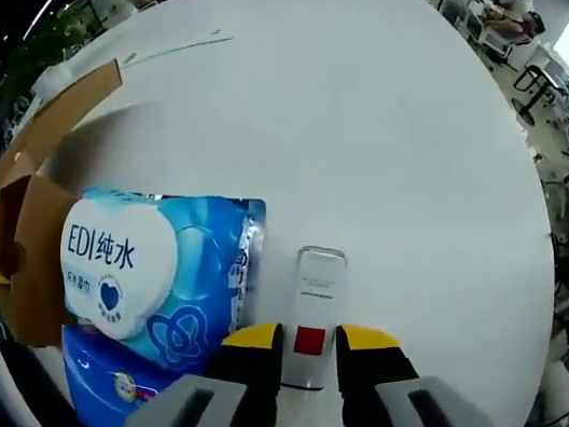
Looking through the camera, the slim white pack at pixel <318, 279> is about eleven centimetres away.
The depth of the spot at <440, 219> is fifteen centimetres.
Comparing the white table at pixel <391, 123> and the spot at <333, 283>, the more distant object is the white table at pixel <391, 123>.
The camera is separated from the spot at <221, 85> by twenty-two centimetres.
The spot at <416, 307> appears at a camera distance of thirteen centimetres.
